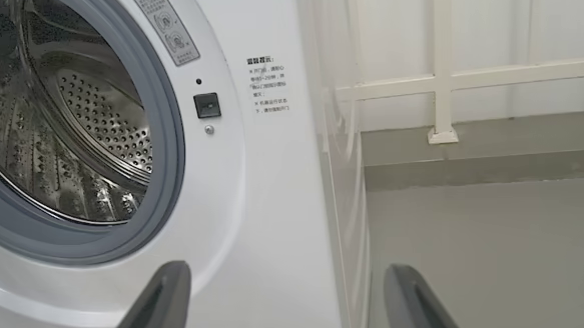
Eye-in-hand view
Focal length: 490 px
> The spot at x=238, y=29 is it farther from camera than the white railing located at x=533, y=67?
No
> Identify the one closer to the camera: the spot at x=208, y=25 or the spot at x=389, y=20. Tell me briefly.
The spot at x=208, y=25 is closer to the camera.
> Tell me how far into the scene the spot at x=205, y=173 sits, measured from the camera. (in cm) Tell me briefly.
Close to 46.5 cm.
